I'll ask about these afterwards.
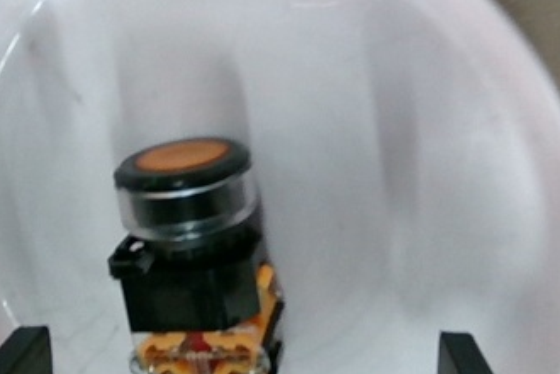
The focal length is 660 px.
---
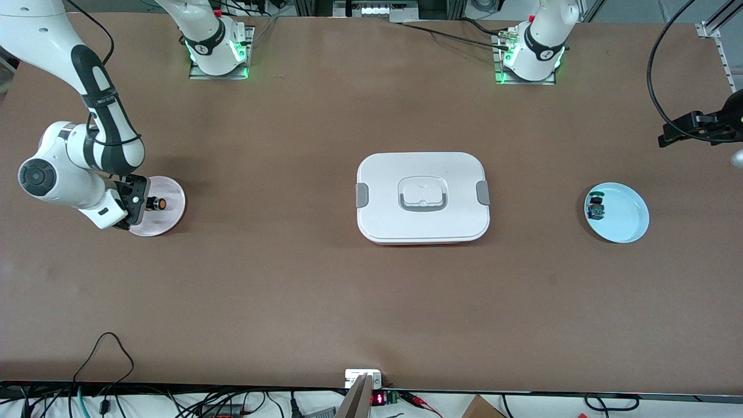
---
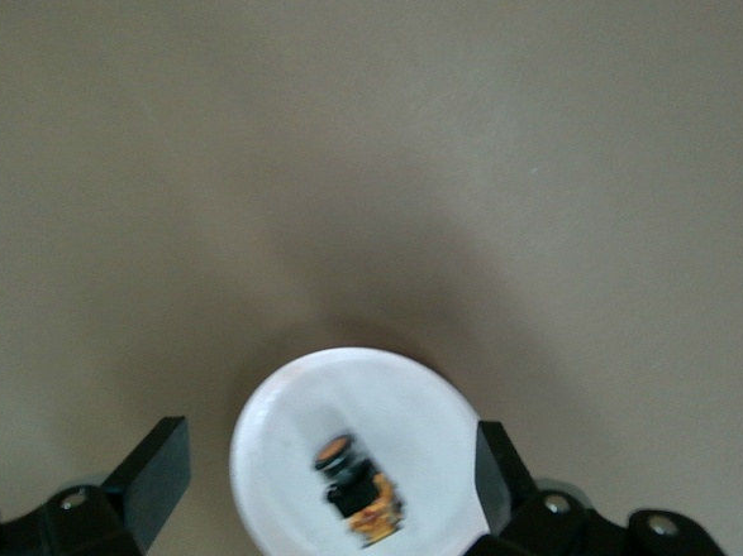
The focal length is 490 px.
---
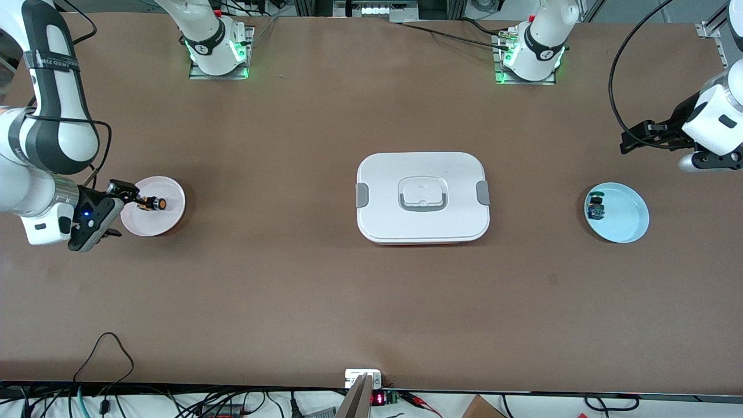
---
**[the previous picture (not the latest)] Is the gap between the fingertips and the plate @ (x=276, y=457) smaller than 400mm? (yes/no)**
Yes

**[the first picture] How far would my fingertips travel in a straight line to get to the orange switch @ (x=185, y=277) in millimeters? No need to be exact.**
Around 24mm

